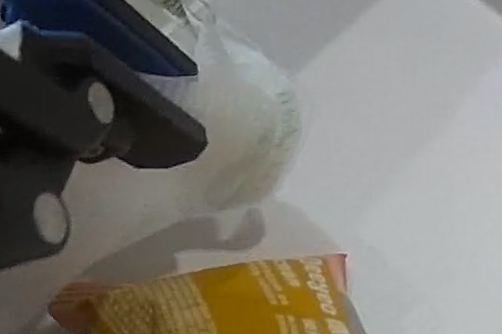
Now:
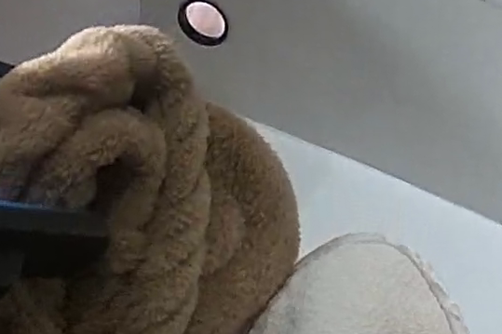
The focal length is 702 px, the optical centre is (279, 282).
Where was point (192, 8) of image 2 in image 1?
out of view
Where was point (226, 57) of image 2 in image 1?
out of view
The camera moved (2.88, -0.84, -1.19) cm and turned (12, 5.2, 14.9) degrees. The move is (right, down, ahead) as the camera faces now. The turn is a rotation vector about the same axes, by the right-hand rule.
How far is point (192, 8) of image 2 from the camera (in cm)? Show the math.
Same point in image 1: out of view, so can't triangulate
Estimated depth ≈ 26.9 cm
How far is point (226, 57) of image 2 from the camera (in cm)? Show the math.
Same point in image 1: out of view, so can't triangulate
Estimated depth ≈ 28.3 cm
